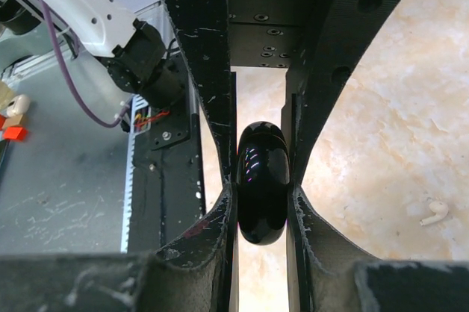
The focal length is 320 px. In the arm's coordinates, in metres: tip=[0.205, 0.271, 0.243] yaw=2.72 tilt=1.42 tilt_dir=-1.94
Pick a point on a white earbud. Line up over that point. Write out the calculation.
White earbud: pixel (439, 207)
Spot straight below the gripper: (267, 191)
Gap right in the picture ~ 0.109 m
Gap up in the picture ~ 0.055 m (measured in the arm's xy plane; from this camera angle, the point appears below the landing spot)
Picture right, in the arm's axes = (cos(yaw), sin(yaw)) = (cos(2.72), sin(2.72)) = (-0.912, 0.409)
Picture up, in the arm's axes = (-sin(yaw), cos(yaw)) = (-0.409, -0.912)
Move = gap right * picture right + gap up * picture up = 0.109 * (-0.912, 0.409) + 0.055 * (-0.409, -0.912) = (-0.122, -0.006) m
New position = tip + move = (0.205, 0.271) + (-0.122, -0.006) = (0.083, 0.265) m
Length of the move = sqrt((-0.122)**2 + (-0.006)**2) = 0.122 m
Lined up before moving (within 0.02 m)? 0.122 >= 0.02, so no
